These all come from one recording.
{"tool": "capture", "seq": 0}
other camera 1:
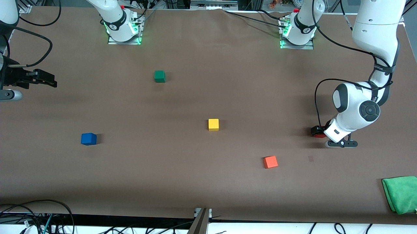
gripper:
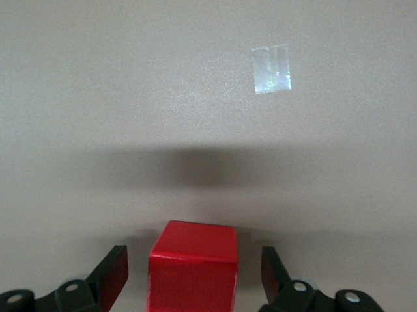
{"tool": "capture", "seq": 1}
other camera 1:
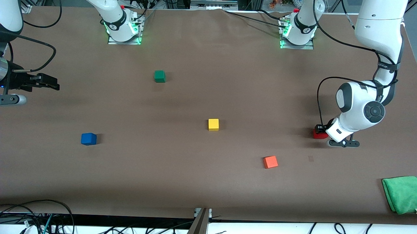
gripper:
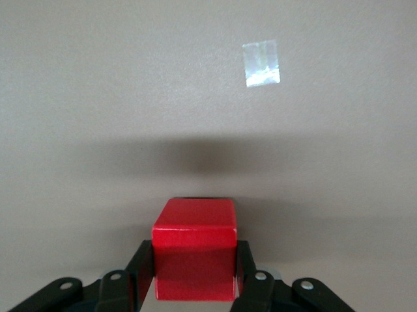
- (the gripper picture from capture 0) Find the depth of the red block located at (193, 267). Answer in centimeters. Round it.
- 13 centimeters
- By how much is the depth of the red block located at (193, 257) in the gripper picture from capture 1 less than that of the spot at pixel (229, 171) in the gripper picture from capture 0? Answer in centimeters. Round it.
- 3 centimeters
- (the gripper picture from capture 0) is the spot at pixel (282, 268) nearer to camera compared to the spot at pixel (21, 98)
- Yep
